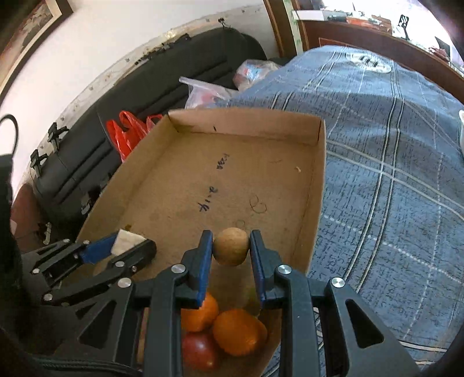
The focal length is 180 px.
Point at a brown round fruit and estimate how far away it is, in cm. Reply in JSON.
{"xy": [231, 245], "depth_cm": 10.4}
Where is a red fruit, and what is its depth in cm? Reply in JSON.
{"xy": [200, 342], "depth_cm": 8.0}
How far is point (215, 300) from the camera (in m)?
0.10
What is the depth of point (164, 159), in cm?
21.5
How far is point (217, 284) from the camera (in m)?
0.12
